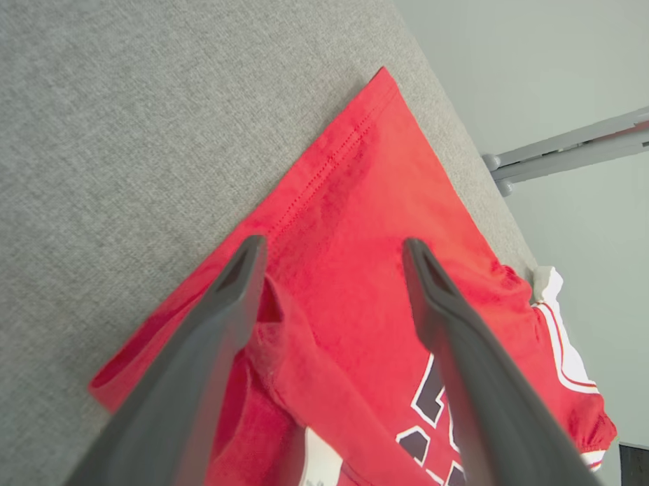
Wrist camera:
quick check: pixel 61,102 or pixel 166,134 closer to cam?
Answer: pixel 61,102
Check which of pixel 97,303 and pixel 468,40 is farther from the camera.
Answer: pixel 468,40
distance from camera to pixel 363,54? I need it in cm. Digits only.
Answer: 22.5
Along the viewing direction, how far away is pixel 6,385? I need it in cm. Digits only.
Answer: 9.6
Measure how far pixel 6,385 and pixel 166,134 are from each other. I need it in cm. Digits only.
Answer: 9.7
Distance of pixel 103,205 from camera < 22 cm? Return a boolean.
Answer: True
